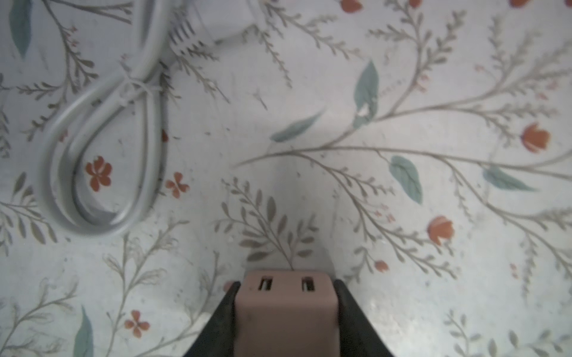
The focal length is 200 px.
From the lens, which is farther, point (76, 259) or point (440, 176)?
point (76, 259)

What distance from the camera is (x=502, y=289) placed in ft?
0.295

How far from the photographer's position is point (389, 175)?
0.093 meters

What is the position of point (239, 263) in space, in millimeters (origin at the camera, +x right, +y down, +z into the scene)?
(-24, 41, 102)

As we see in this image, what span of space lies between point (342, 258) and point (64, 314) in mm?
158

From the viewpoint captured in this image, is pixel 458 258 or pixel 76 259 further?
pixel 76 259

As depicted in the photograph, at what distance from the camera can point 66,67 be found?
0.108m

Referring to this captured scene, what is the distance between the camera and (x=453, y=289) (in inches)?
3.63

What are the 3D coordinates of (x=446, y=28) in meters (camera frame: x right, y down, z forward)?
(0.070, -0.062, 0.088)

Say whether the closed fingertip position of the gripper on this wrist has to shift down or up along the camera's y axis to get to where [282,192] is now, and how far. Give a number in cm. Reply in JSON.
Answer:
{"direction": "up", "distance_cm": 4.4}

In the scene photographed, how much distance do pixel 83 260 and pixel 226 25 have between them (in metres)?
0.138

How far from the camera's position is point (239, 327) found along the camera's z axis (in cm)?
7.6

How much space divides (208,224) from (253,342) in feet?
0.173

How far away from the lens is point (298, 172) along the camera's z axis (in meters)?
0.098

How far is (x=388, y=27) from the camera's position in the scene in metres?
0.091

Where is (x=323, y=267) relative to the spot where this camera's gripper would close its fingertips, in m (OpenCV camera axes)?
(0.019, -0.010, 0.004)

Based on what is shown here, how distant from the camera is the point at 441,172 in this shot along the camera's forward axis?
0.298 feet

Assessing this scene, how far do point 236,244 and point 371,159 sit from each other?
3.00 inches

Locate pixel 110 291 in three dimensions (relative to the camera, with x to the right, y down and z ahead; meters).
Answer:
(-0.097, 0.058, 0.110)

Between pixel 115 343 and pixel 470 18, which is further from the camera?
pixel 115 343

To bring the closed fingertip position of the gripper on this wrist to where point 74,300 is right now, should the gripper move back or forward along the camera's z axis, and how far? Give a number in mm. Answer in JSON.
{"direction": "forward", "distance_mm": 19}

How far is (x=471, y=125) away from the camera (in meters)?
0.089

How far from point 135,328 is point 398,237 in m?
0.145

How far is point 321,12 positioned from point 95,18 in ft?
0.384

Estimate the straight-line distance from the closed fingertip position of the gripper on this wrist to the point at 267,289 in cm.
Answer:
1.1
